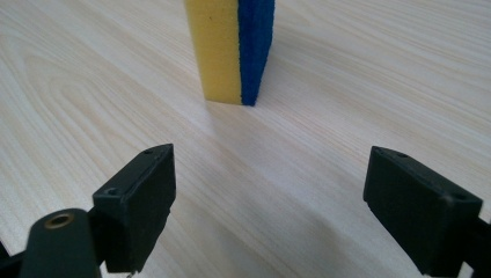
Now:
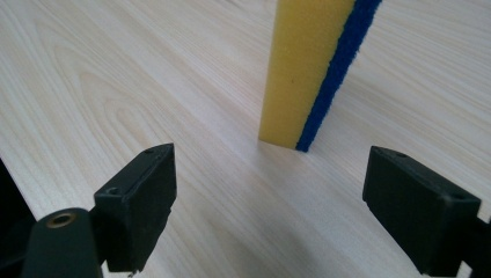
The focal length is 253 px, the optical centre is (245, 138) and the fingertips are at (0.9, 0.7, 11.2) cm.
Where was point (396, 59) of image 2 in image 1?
[345, 15]
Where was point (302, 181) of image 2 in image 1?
[257, 138]
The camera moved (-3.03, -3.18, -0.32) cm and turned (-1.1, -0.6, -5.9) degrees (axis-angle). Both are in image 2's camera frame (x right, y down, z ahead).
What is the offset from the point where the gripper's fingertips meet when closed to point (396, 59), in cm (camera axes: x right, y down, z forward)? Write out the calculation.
Same point in image 1: (345, 15)
Lens distortion: small
With the camera's turn undone = (345, 15) rotated by (1.1, 0.6, 5.9) degrees = (362, 20)
Disparity in y = 20 - 59 = -39 px
Pixels from centre = 20 - 138 = -118 px
Depth = (focal length · move down - pixels from centre · move ahead) / disparity = (253 · (-3.18) - (-118) · (-0.32)) / (-39) = (-804.54 - 37.76) / (-39) = -842.3 / (-39) = 21.6 cm
Right of the camera ≈ 13.1 cm
Down from the camera ≈ -6.8 cm
From the fingertips = (right, down, depth) - fingertips = (13.1, -6.8, 21.6) - (0.9, 0.7, 11.2) = (12.2, -7.5, 10.4) cm
Between the fingers? no
